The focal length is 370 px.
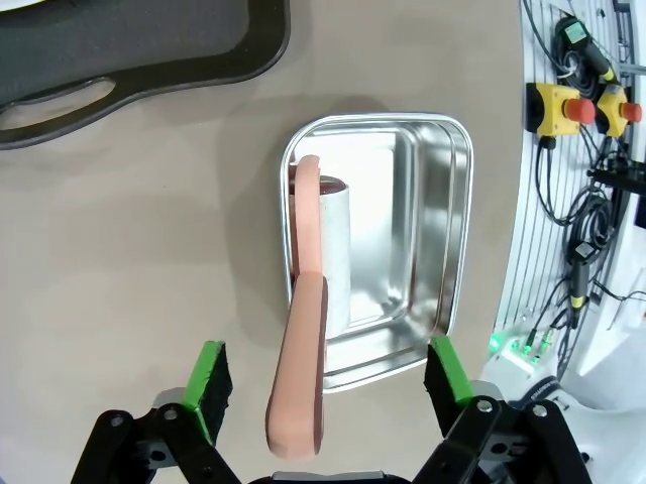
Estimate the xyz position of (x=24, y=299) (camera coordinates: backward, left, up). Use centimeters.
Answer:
(-20.1, 21.4, -3.8)

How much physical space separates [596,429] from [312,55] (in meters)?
0.629

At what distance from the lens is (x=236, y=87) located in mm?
210

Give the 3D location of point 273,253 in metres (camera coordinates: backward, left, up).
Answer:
(-0.258, 0.034, -0.004)

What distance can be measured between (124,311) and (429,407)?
0.348 meters

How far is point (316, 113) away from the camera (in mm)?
233

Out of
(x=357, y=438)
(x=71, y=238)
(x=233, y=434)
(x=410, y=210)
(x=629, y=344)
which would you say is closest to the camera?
(x=71, y=238)

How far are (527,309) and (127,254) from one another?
2.311ft

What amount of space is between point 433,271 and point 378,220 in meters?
0.060

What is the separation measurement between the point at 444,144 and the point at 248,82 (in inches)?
5.32

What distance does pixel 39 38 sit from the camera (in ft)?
0.486

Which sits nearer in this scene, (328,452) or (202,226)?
(202,226)

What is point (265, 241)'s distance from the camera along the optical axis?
0.831 ft

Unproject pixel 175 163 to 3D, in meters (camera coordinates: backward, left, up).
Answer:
(-0.214, 0.092, 0.053)

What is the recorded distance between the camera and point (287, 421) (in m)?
0.110

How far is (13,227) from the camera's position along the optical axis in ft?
0.602

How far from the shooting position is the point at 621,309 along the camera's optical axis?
79.4 centimetres

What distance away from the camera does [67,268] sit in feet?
0.682

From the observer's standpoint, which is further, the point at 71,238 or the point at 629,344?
the point at 629,344

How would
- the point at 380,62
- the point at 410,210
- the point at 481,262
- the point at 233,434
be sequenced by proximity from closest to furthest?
1. the point at 380,62
2. the point at 410,210
3. the point at 233,434
4. the point at 481,262

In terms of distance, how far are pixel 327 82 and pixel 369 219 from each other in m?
0.106

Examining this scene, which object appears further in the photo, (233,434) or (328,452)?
(328,452)

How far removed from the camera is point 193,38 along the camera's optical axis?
185 millimetres
